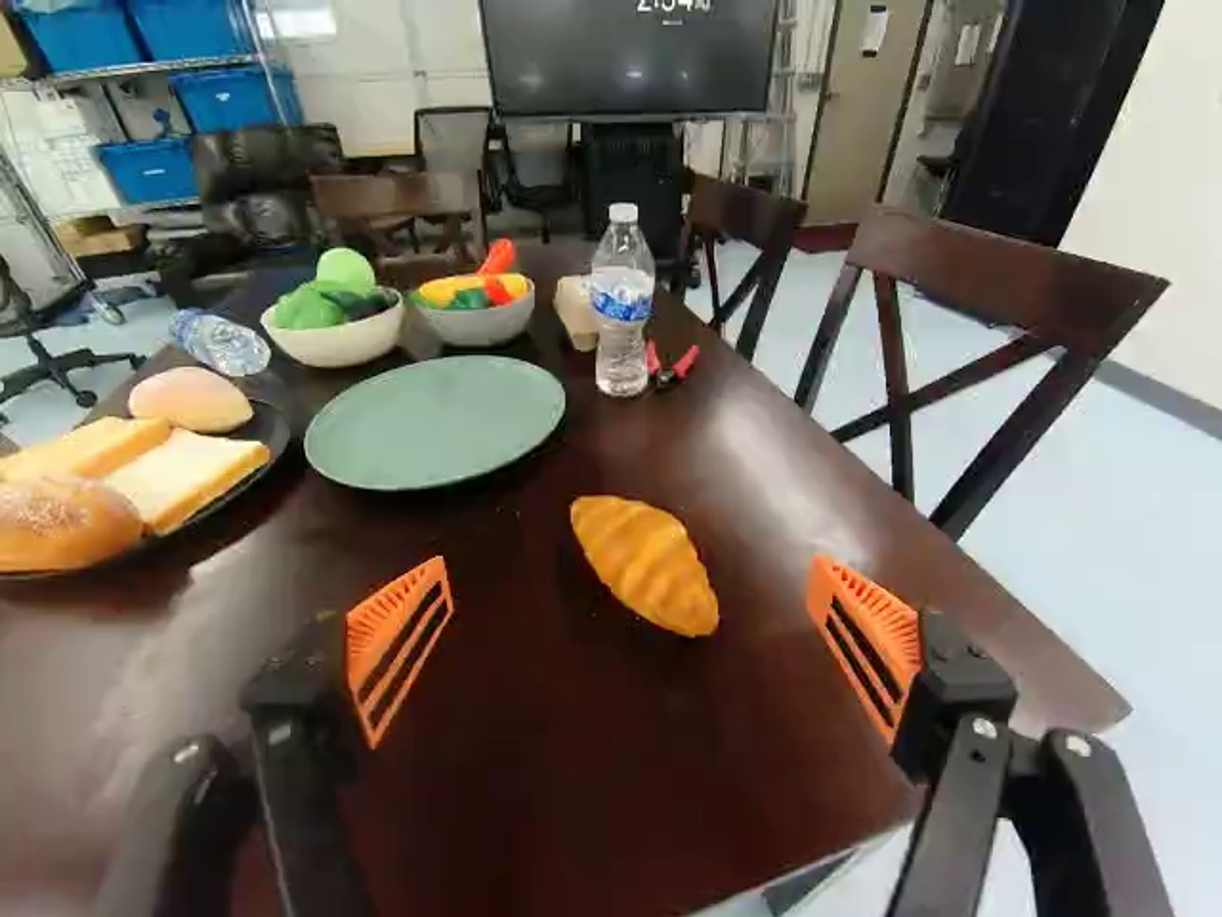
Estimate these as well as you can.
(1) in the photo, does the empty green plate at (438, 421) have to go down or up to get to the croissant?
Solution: Down.
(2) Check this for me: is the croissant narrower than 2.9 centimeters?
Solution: No.
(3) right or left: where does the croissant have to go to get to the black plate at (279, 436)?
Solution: Left.
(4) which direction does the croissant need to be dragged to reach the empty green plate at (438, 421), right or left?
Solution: Left.
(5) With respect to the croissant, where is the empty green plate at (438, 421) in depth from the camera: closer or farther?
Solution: Farther.
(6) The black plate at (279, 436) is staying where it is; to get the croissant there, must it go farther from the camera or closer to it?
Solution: Farther.
